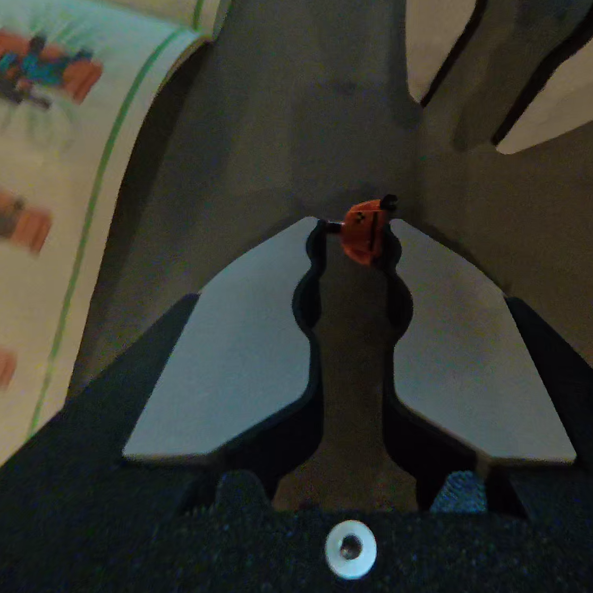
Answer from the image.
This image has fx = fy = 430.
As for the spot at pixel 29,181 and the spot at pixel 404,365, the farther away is the spot at pixel 29,181.
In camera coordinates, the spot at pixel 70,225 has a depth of 0.15 metres.
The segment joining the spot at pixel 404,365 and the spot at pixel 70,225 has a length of 0.12 metres.
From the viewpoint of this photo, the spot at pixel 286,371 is 0.08 metres away.
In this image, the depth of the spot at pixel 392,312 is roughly 0.10 metres.
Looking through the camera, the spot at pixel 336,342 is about 0.16 metres away.
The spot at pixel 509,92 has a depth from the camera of 0.14 metres.
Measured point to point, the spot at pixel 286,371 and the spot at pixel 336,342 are 0.08 metres apart.
